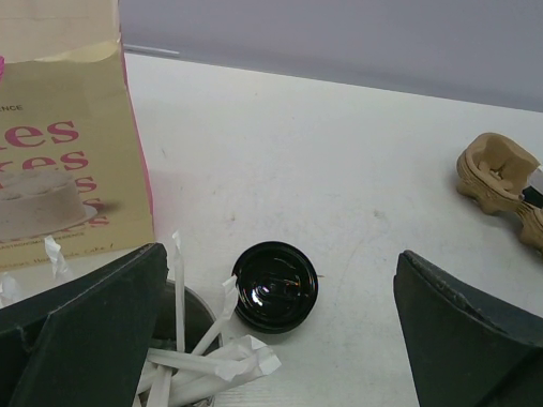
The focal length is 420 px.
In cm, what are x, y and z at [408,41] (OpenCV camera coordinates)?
(22.0, -26.0, 66.5)

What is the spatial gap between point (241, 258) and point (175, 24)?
1.375ft

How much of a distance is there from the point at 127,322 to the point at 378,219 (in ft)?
1.53

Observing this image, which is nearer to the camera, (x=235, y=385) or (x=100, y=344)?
(x=100, y=344)

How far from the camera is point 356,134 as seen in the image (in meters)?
0.63

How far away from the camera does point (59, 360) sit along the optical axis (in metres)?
0.09

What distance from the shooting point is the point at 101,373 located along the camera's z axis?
103mm

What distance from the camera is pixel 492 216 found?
57.9cm

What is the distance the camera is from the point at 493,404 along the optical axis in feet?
0.24

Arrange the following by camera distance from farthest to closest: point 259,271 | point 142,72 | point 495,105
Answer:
point 495,105 > point 142,72 > point 259,271

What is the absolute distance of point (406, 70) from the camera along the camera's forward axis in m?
0.71

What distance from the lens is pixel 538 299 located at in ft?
1.69

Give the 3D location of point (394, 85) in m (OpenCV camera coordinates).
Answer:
(0.219, -0.210, 0.739)

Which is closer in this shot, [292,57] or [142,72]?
[142,72]

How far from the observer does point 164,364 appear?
0.831 feet

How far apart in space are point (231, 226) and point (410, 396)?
271 mm

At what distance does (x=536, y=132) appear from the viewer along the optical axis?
2.306 ft

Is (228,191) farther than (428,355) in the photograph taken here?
Yes

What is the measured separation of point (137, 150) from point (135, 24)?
1.321 feet

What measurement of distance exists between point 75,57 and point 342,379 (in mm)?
370

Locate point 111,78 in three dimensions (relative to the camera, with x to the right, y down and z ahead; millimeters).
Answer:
(-102, -80, 275)

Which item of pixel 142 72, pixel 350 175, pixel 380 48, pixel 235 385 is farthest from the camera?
pixel 380 48

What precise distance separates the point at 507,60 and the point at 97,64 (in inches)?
26.69
